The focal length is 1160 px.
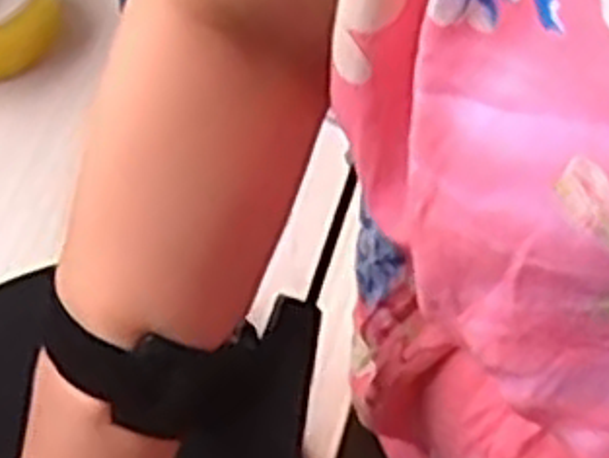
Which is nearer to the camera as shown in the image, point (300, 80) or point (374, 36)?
point (374, 36)

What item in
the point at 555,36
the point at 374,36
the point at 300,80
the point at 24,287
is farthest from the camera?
the point at 24,287

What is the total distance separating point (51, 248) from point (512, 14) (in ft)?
1.368

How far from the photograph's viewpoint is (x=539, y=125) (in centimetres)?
29.0

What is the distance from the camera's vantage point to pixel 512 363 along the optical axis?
354mm

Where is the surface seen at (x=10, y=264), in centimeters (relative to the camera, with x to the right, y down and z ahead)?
(-16.6, 2.0, 65.2)

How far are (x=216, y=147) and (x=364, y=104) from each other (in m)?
0.055

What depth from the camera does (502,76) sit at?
301 mm

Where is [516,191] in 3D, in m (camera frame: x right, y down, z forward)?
(0.055, -0.010, 0.304)

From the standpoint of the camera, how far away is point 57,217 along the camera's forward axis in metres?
0.673

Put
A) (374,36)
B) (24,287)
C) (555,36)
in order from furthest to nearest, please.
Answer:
(24,287)
(374,36)
(555,36)

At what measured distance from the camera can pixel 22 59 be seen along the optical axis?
2.368 feet

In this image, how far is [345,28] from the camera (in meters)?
0.356

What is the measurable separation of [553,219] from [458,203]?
3.4 centimetres

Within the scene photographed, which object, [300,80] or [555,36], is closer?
[555,36]

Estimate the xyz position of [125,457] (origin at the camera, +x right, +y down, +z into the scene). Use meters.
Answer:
(-0.064, 0.082, 0.418)

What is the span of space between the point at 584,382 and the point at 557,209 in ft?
0.232

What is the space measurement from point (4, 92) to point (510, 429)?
1.381 ft

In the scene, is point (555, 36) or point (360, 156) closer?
point (555, 36)

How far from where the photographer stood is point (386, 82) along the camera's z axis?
0.366 meters

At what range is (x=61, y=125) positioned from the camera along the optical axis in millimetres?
713

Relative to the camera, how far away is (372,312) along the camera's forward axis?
51.2 centimetres

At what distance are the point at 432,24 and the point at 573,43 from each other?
4.2 cm
